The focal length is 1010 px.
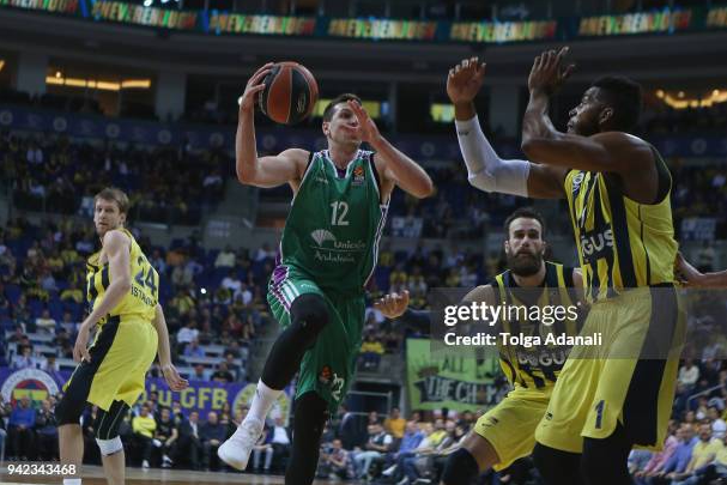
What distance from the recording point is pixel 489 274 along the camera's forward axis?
24358 mm

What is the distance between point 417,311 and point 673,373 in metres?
1.97

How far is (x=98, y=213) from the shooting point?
685cm

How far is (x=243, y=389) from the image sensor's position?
670 inches

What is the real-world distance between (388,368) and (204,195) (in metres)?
11.2

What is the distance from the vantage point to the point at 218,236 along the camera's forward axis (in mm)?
27158

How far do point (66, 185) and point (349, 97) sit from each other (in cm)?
2254

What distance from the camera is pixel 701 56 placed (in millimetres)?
28710

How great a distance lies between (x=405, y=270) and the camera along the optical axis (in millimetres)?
25328

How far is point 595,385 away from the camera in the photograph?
462 cm

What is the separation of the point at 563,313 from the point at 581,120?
5.37 feet

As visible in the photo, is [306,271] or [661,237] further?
[306,271]

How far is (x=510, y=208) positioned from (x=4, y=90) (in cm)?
1466

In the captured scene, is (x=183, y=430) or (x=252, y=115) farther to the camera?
(x=183, y=430)

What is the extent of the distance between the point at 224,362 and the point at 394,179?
44.9 feet

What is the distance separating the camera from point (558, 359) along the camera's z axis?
590 centimetres

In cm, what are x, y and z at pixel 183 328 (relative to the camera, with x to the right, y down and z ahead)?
(-367, 176, 2066)

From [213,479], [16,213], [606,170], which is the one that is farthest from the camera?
[16,213]

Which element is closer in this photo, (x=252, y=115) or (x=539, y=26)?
(x=252, y=115)

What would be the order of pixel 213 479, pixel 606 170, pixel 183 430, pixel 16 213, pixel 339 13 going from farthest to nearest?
1. pixel 339 13
2. pixel 16 213
3. pixel 183 430
4. pixel 213 479
5. pixel 606 170

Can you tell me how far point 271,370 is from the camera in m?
5.32

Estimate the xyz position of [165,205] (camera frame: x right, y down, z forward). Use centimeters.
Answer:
(-526, -99, 2694)

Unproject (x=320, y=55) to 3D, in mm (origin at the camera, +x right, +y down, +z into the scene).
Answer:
(-1289, -5588, 30279)
